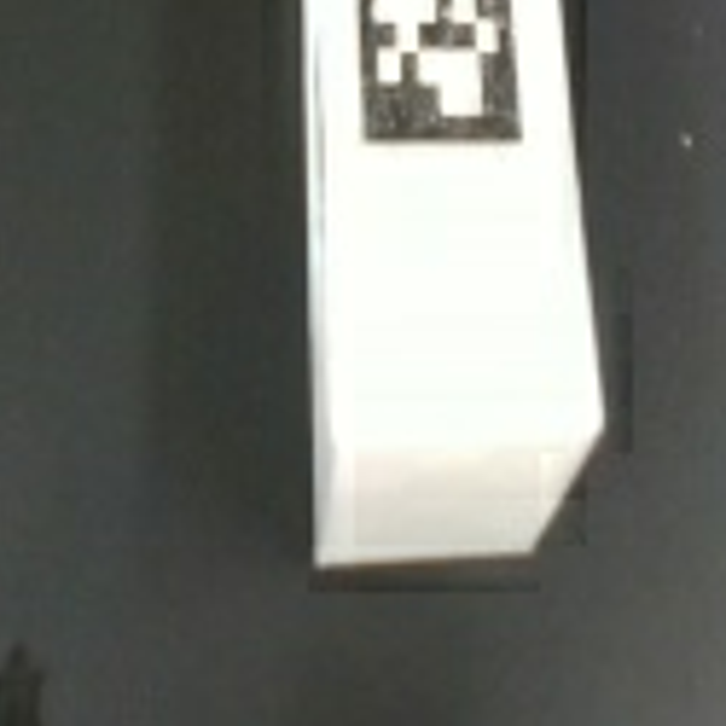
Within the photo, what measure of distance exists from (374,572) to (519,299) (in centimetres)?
3.4

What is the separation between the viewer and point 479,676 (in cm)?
12.3

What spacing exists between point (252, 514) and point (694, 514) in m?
0.062

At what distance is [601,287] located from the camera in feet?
0.448

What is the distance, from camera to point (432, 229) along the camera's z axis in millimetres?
102

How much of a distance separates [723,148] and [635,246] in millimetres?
19

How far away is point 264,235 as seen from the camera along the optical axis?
0.133m

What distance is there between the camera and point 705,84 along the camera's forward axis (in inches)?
5.75

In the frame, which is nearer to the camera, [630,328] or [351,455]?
[351,455]

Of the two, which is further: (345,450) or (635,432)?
(635,432)

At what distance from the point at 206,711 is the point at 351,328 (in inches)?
1.51

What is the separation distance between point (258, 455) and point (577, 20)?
65mm

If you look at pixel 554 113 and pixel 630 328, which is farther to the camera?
pixel 630 328

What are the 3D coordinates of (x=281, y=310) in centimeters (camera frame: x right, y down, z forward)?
(-1.2, -0.4, 13.1)

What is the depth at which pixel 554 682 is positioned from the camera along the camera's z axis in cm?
12.4

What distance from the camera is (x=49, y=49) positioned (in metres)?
0.135

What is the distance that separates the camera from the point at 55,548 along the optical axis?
121 millimetres

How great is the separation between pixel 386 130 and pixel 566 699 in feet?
0.165

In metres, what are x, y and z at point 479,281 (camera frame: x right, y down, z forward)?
(0.013, -0.005, 0.101)

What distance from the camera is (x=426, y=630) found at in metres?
0.123

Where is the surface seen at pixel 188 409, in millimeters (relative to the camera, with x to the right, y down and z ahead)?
(-24, 4, 126)
